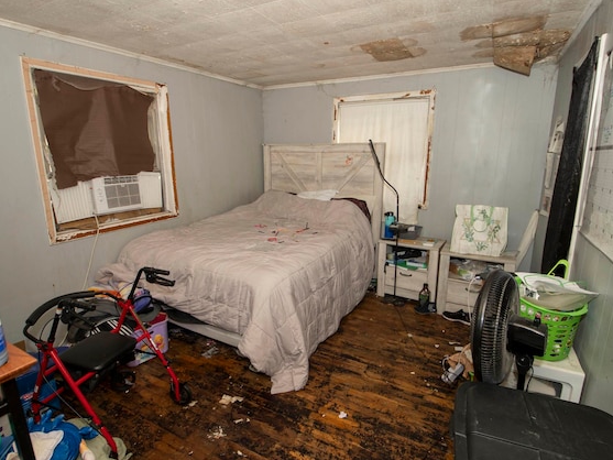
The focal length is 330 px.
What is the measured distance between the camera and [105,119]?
2774 mm

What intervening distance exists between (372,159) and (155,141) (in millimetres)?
2210

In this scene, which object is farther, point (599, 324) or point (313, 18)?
point (313, 18)

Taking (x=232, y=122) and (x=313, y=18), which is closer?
(x=313, y=18)

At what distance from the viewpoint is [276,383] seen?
2117mm

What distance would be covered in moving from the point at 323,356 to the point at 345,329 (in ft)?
1.42

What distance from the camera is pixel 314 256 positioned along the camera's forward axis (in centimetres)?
251

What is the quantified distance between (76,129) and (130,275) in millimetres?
1189

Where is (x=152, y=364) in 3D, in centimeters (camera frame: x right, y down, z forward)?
(-109, 96, 239)

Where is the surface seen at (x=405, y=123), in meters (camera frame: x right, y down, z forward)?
(1.09, -1.16, 3.61)

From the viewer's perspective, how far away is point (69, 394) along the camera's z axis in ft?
6.87

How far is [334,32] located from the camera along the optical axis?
7.68ft

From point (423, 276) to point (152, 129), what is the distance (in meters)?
2.96

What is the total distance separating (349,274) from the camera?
2.97 metres

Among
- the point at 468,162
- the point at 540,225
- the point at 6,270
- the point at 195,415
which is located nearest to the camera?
the point at 195,415

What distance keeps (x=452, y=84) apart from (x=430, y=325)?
7.76 ft

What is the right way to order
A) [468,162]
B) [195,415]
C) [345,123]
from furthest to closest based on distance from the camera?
[345,123] → [468,162] → [195,415]

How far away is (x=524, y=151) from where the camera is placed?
122 inches

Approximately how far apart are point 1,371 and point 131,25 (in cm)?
225

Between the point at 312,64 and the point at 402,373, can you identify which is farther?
the point at 312,64

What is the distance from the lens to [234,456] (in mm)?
1659

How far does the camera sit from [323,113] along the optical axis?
4.05 meters

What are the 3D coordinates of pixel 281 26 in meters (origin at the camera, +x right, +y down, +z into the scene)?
(-0.17, -1.37, 2.26)
